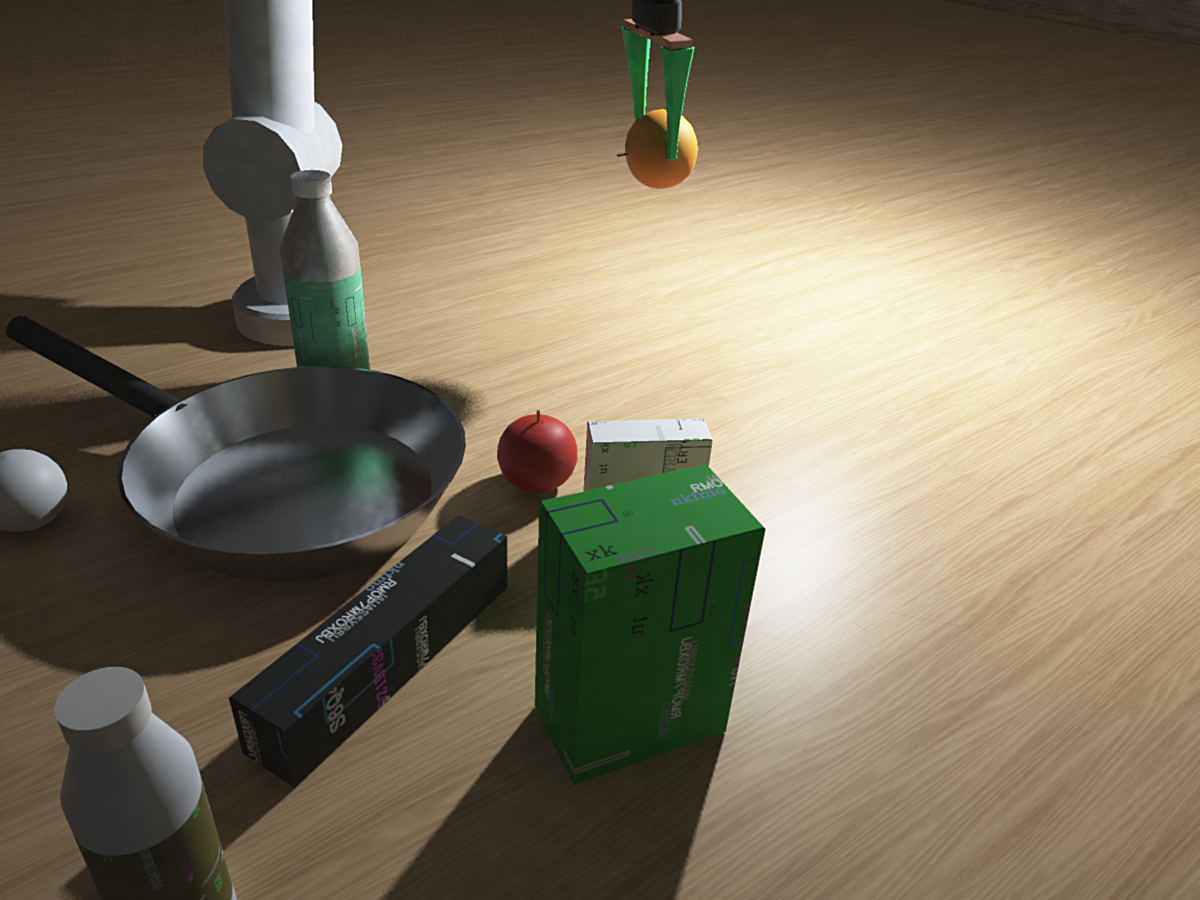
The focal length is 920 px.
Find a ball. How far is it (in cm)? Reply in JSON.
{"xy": [29, 490], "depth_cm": 61.7}
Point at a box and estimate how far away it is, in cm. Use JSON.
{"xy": [368, 650], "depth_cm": 51.0}
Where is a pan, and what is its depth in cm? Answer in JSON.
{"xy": [277, 462], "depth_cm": 72.3}
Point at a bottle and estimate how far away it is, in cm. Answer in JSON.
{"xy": [136, 795], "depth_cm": 34.9}
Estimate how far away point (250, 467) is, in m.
0.716
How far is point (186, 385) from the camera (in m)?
0.818
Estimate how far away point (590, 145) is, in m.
1.500
